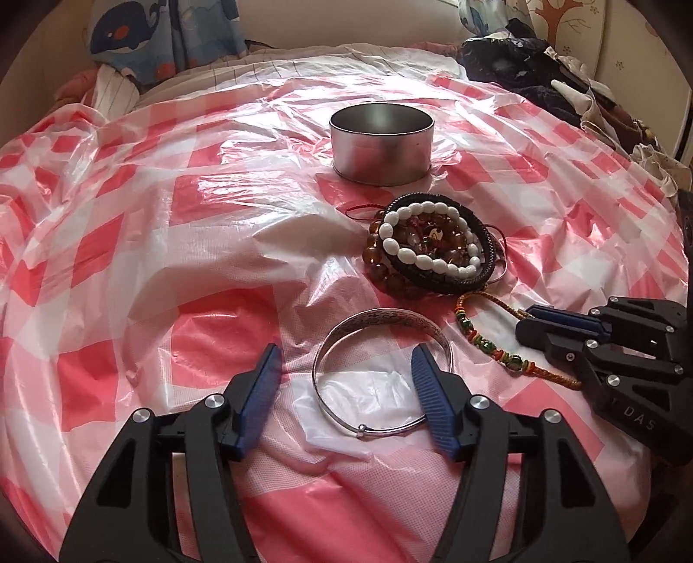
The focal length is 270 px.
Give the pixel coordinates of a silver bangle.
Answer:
(381, 346)

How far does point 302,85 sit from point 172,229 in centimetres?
44.9

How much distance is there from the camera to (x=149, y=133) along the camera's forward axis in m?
0.314

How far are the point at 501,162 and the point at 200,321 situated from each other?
1.027ft

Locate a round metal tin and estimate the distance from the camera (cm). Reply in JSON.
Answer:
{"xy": [381, 143], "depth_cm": 18.8}

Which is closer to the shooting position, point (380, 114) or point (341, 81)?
point (380, 114)

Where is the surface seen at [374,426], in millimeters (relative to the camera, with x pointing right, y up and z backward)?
(12, -58, -96)

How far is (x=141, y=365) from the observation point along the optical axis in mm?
102

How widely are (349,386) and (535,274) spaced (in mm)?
148

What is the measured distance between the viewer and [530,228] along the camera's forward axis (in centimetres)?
18.1

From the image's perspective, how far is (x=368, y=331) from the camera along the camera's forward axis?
0.432 ft

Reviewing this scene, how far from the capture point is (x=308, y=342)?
4.93 inches

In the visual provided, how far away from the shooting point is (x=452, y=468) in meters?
0.070

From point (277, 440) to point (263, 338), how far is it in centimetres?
5.1

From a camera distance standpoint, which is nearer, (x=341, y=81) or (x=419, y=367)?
(x=419, y=367)

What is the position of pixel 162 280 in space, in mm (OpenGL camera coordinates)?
(-97, 1, -119)

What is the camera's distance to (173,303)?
0.393ft

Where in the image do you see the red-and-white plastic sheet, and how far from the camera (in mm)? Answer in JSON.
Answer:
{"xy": [173, 242], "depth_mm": 130}

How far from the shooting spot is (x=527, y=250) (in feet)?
0.553

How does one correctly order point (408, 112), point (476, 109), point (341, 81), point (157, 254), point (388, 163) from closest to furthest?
point (157, 254)
point (388, 163)
point (408, 112)
point (476, 109)
point (341, 81)
